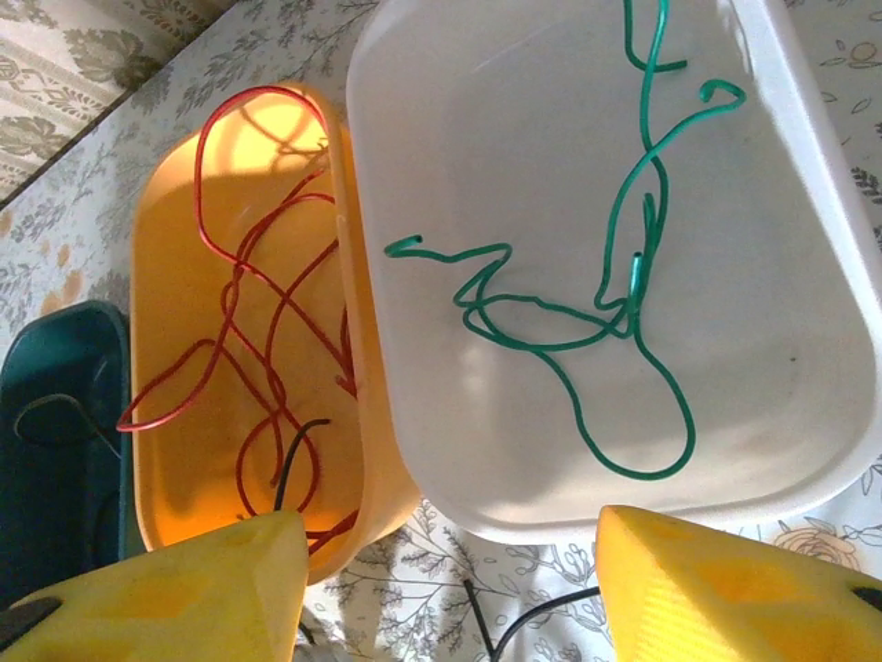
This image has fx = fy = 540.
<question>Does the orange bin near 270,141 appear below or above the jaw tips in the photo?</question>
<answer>above</answer>
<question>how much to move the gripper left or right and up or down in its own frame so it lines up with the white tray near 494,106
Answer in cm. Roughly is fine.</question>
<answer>right by 3 cm, then up by 6 cm</answer>
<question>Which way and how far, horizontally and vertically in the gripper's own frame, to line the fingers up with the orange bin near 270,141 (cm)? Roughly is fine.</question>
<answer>left by 10 cm, then up by 4 cm</answer>
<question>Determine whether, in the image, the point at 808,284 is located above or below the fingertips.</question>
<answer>above</answer>
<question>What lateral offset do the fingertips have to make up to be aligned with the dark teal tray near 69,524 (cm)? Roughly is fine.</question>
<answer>left by 28 cm</answer>
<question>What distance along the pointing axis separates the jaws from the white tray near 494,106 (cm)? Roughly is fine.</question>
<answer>23 cm</answer>
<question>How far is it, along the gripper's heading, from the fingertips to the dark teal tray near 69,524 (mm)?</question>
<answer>233 mm</answer>
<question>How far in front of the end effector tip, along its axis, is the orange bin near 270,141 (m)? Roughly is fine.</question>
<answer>0.26 m</answer>
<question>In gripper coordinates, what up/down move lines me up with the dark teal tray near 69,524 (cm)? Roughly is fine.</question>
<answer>down by 23 cm</answer>
